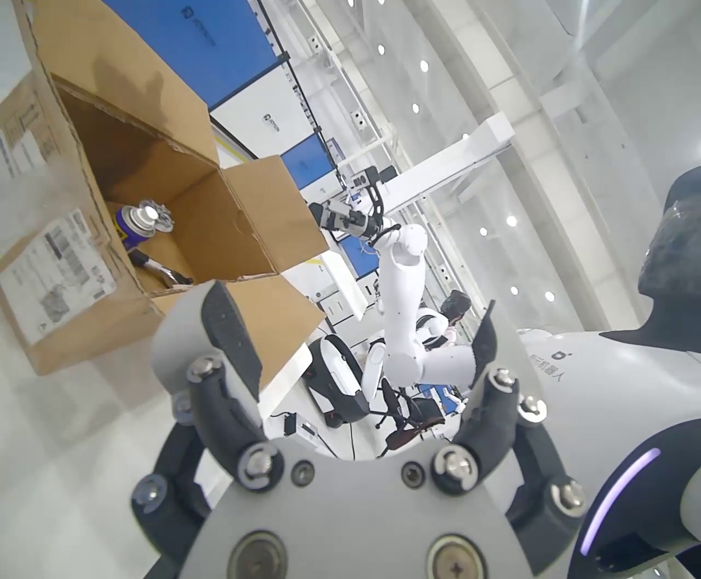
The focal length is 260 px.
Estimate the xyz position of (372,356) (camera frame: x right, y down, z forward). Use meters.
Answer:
(0.120, 0.553, 2.180)

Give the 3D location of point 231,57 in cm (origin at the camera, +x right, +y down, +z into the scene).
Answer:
(-115.4, -209.9, 223.3)

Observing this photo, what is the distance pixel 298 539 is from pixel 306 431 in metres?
1.772

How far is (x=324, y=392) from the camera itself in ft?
6.619

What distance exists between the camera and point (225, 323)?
92mm

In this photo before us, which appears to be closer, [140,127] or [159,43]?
[140,127]

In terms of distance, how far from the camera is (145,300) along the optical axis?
0.658 feet

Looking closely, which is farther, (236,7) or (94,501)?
(236,7)

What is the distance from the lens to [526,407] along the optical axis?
0.243ft

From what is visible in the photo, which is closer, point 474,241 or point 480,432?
point 480,432

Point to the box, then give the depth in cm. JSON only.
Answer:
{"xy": [164, 164], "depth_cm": 39.2}

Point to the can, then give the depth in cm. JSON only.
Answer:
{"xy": [136, 222], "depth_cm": 30.9}

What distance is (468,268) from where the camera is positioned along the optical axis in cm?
585.6

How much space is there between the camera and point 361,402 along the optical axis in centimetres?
205.7

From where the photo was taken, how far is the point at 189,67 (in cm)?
214.1

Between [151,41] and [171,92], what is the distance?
2.545 meters

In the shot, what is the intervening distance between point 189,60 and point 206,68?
6.61 inches

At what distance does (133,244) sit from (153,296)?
0.602 ft

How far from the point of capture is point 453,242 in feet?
19.326
